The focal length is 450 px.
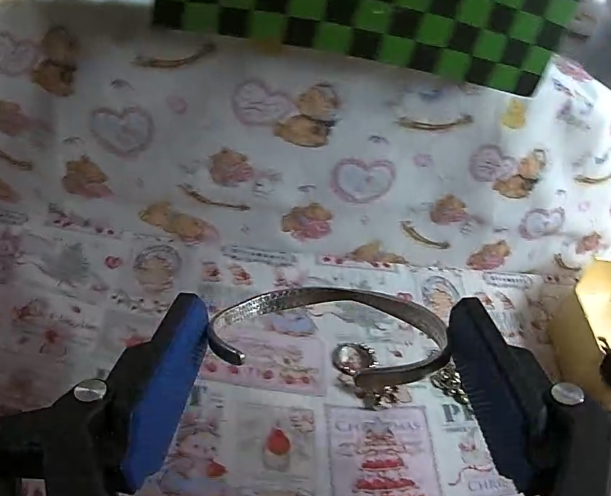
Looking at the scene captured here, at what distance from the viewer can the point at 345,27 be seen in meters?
0.157

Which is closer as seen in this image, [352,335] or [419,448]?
[419,448]

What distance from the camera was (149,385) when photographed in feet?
0.271

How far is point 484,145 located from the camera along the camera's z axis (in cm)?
22.4

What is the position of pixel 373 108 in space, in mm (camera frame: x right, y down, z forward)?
(33, -67, 209)

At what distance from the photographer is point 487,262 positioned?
0.980ft

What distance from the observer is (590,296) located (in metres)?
0.299

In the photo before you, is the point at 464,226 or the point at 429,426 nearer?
the point at 429,426

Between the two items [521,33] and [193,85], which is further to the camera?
[193,85]

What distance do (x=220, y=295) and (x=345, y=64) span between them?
0.136 m

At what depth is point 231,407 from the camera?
0.198m

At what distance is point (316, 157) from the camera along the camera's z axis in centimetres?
22.9

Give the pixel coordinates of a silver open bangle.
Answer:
[327, 308]

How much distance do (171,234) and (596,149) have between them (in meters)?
0.267

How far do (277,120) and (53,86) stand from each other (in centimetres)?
11.6

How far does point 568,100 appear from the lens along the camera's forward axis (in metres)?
0.206

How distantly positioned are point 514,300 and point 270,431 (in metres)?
0.188

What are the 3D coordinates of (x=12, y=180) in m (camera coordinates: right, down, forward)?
(-0.179, -0.034, 0.229)
